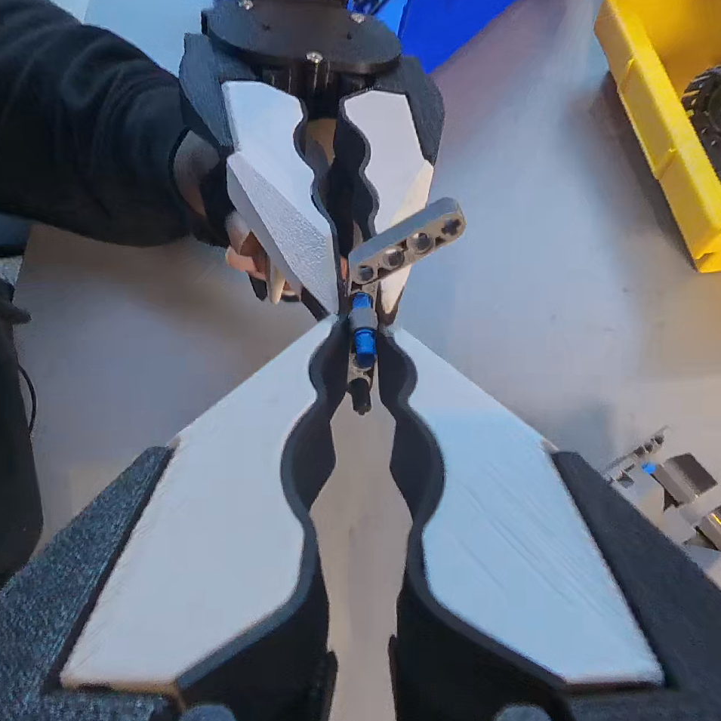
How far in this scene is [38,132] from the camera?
343 mm

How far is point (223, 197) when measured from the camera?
0.934 feet

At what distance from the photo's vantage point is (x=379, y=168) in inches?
7.55

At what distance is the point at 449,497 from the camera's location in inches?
3.34

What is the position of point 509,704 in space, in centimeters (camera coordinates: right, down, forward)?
(1.7, 3.8, 6.5)

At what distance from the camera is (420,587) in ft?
0.236

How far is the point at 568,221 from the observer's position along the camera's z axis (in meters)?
0.391

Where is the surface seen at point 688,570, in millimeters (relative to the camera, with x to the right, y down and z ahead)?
(41, 26, 73)

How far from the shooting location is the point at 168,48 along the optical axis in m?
0.463

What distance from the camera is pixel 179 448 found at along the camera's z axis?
0.095 m

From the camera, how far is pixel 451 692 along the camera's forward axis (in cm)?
7.1
